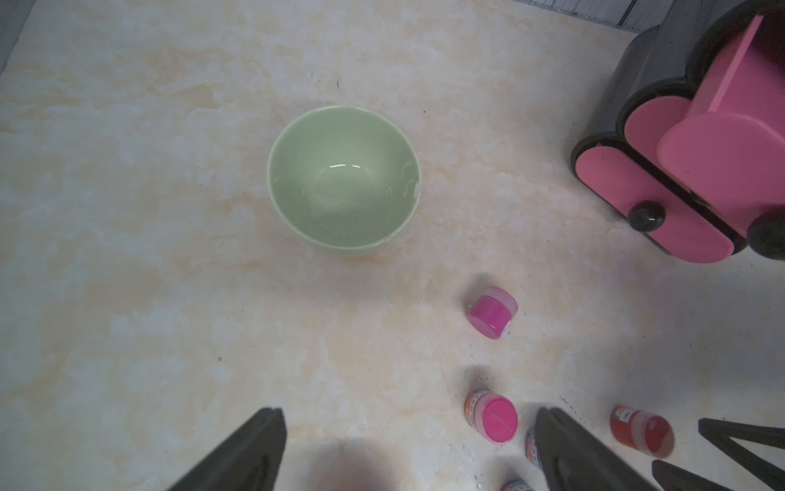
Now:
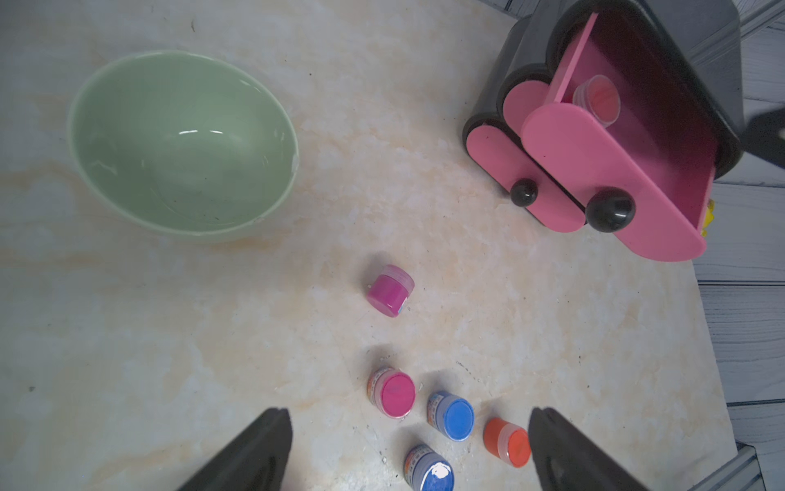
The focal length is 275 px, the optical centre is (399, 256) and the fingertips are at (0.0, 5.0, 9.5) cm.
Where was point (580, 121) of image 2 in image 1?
[747, 131]
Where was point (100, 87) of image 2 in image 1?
[287, 137]
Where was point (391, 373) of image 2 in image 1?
[492, 396]
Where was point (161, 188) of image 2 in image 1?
[313, 210]
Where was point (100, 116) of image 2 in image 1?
[284, 158]
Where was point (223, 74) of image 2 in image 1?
[367, 119]
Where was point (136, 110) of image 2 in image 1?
[306, 151]
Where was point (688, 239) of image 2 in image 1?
out of view
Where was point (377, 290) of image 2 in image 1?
[480, 310]
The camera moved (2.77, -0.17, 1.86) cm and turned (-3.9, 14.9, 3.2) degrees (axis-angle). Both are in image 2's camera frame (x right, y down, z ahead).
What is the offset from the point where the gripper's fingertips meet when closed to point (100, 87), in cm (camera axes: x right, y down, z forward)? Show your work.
Same point in image 1: (287, 137)
Lens distortion: small
Corrected for the turn = (287, 137) rotated by (3.9, -14.9, -3.2) degrees = (176, 102)
Disparity in x = 176 − 100 = 76 px
Pixels from centre = 176 − 399 = -223 px
Depth = (focal length × move right − pixels from centre × move ahead) / disparity = (275 × 2.77 − (-223) × 1.86) / 76 = (761.75 − (-414.78)) / 76 = 1176.53 / 76 = 15.5 cm
Right of the camera ≈ -16.9 cm
Down from the camera ≈ -8.9 cm
From the fingertips = (right, down, depth) − fingertips = (-16.9, -8.9, 15.5) − (0.0, 5.0, 9.5) = (-16.9, -13.9, 6.0) cm
Between the fingers? no
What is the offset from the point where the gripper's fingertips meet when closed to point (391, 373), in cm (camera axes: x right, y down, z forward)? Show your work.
Same point in image 1: (492, 396)
Lens distortion: small
Corrected for the turn = (492, 396) rotated by (3.9, -14.9, -3.2) degrees = (422, 364)
Disparity in x = 422 − 391 = 31 px
Pixels from centre = 422 − 399 = 23 px
Depth = (focal length × move right − pixels from centre × move ahead) / disparity = (275 × 2.77 − 23 × 1.86) / 31 = (761.75 − 42.78) / 31 = 718.97 / 31 = 23.2 cm
Right of the camera ≈ -0.7 cm
Down from the camera ≈ 9.2 cm
From the fingertips = (right, down, depth) − fingertips = (-0.7, 9.2, 23.2) − (0.0, 5.0, 9.5) = (-0.7, 4.2, 13.7) cm
Between the fingers? no
